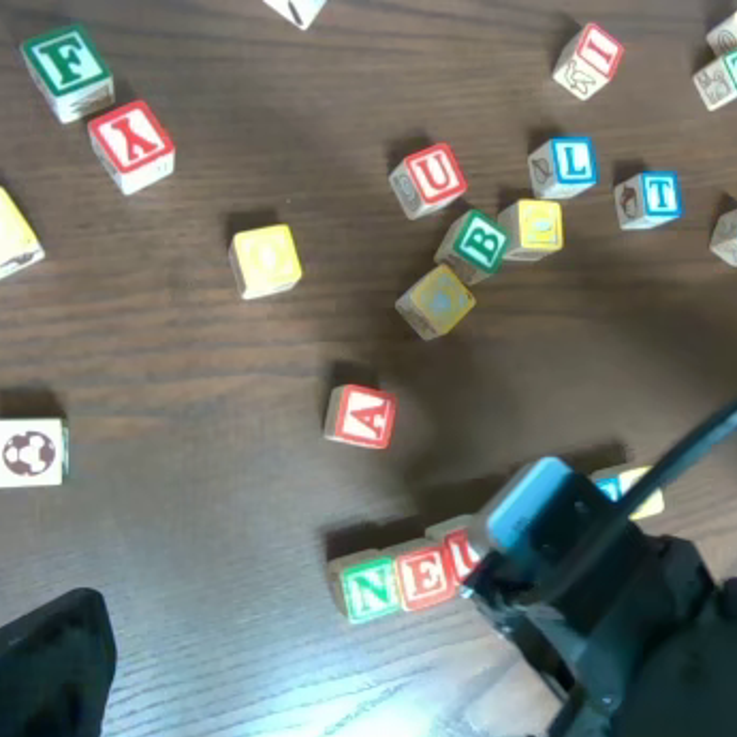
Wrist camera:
Estimate how far the blue-faced cube seen at (562, 169) lies from the yellow cube seen at (263, 259) in the physical scene.
They're about 197 millimetres apart.

Could you tell me whether the yellow cube seen at (263, 259) would fit into a gap 80 millimetres wide? (yes/no)
yes

I'd like the distance from the camera to the blue-faced cube seen at (562, 169).
Depth: 436 millimetres.

What's the minimum gripper opening that fits around the blue-faced cube seen at (562, 169)?
Best guess: 42 millimetres.

At what distance from the camera does the yellow cube seen at (263, 259) appear?
Somewhere near 362 millimetres.

